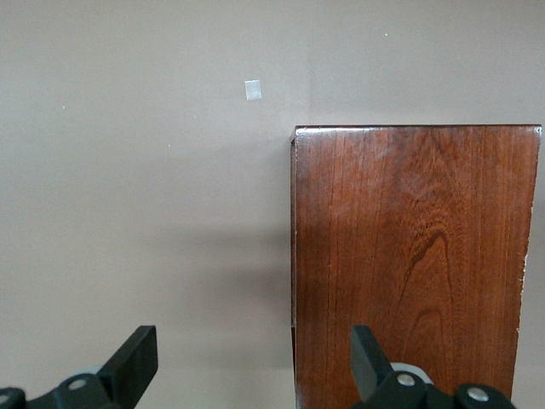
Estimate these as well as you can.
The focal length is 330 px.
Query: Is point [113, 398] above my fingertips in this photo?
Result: no
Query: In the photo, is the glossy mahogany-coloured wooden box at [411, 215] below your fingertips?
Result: no
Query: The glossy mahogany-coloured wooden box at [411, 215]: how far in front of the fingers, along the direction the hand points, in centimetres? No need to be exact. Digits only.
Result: 19
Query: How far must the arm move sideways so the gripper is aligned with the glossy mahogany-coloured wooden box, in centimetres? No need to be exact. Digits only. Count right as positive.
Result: +16
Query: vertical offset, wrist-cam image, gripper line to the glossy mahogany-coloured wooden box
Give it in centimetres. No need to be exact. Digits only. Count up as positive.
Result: +4
